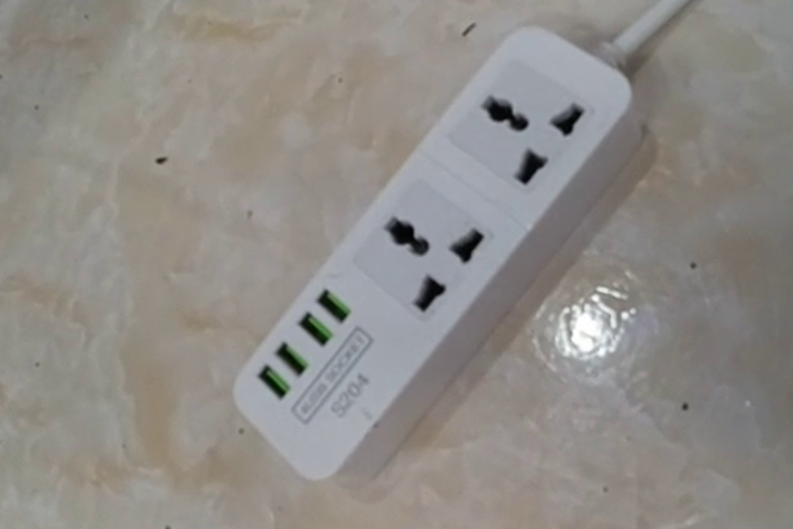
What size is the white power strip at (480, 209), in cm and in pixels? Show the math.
Actual size ≈ 15.7 cm
Endpoints: (285, 455), (599, 61)
Size in the image = sqrt((599 - 285)^2 + (455 - 61)^2) = 504 px
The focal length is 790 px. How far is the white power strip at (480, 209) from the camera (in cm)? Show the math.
Distance = focal length * actual size / size in the image = 790 * 15.7 / 504 = 24.6 cm
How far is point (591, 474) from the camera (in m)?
0.239
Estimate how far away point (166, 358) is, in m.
0.306
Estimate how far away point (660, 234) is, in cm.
24.9
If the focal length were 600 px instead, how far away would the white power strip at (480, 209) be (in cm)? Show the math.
Distance = focal length * actual size / size in the image = 600 * 15.7 / 504 = 18.7 cm
